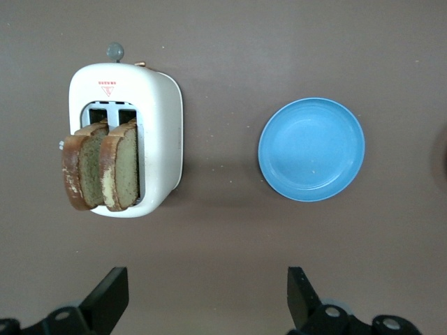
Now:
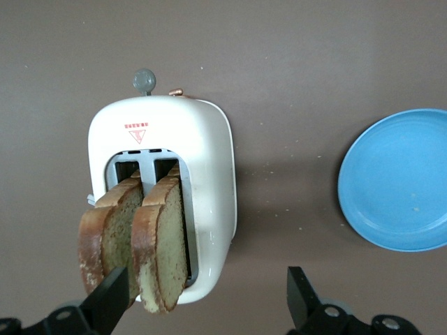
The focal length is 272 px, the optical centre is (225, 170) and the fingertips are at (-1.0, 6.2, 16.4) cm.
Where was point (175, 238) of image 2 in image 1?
[129, 165]
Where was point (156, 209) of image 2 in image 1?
[117, 138]
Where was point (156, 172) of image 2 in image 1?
[119, 119]
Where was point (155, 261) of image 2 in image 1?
[114, 169]
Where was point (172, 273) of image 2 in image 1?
[125, 187]
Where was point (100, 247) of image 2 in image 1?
[77, 158]
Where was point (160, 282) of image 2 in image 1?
[117, 185]
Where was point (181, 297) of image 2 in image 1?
[132, 211]
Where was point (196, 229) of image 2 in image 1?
[145, 162]
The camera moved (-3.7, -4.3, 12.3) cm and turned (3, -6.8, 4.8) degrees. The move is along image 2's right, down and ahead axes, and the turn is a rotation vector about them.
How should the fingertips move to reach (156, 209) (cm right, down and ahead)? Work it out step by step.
In image 1: (117, 138)
Lens distortion: small
Corrected for the turn = (117, 138) rotated by (-3, 6.8, -4.8) degrees = (152, 161)
Shift in y = 161 - 209 = -48 px
Pixels from centre = 161 - 170 = -9 px
Depth = (focal length · move down - pixels from centre · move ahead) / shift = (272 · (-4.3) - (-9) · 12.3) / (-48) = (-1169.6 - (-110.7)) / (-48) = -1058.9 / (-48) = 22.1 cm
Right of the camera = (x - centre x) · depth / focal length = (156 - 225) · 22.1 / 272 = -5.6 cm
Down from the camera = (y - centre y) · depth / focal length = (209 - 170) · 22.1 / 272 = 3.2 cm
Offset = (right, down, depth) - fingertips = (-5.6, 3.2, 22.1) - (-1.0, 6.2, 16.4) = (-4.6, -3.0, 5.7) cm
Is that point where the fingertips would close? no
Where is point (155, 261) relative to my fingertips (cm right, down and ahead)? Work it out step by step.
In image 1: (114, 169)
Lens distortion: small
Corrected for the turn = (114, 169) rotated by (-3, 6.8, -4.8) degrees = (151, 191)
Shift in y = 191 - 261 = -70 px
Pixels from centre = 191 - 170 = 21 px
Depth = (focal length · move down - pixels from centre · move ahead) / shift = (272 · (-4.3) - 21 · 12.3) / (-70) = (-1169.6 - 258.3) / (-70) = -1427.9 / (-70) = 20.4 cm
Right of the camera = (x - centre x) · depth / focal length = (155 - 225) · 20.4 / 272 = -5.2 cm
Down from the camera = (y - centre y) · depth / focal length = (261 - 170) · 20.4 / 272 = 6.8 cm
Offset = (right, down, depth) - fingertips = (-5.2, 6.8, 20.4) - (-1.0, 6.2, 16.4) = (-4.2, 0.6, 4.0) cm
Is that point where the fingertips would close? no
